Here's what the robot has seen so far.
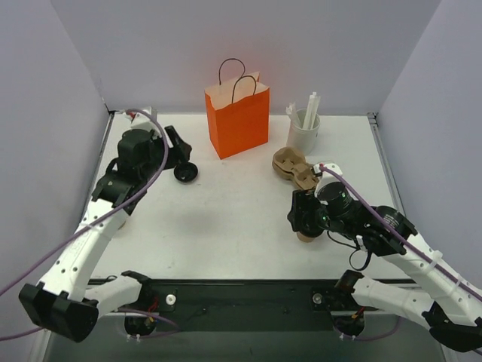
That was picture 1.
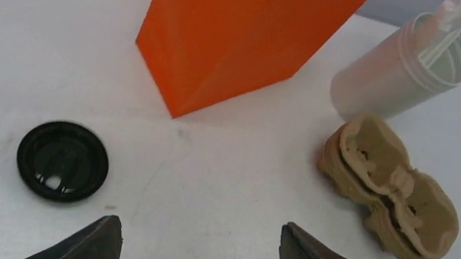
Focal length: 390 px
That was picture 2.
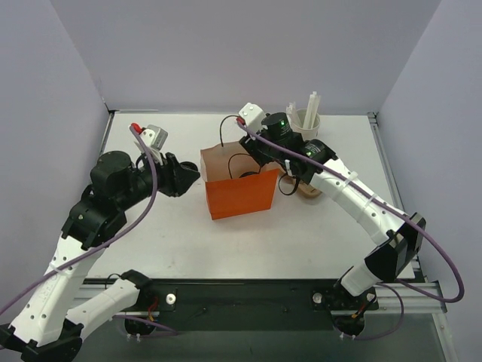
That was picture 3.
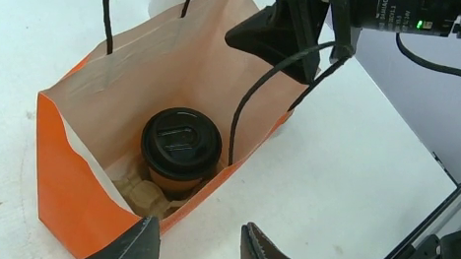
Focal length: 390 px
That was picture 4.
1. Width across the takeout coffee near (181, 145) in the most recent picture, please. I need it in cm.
Probably around 8.6 cm.
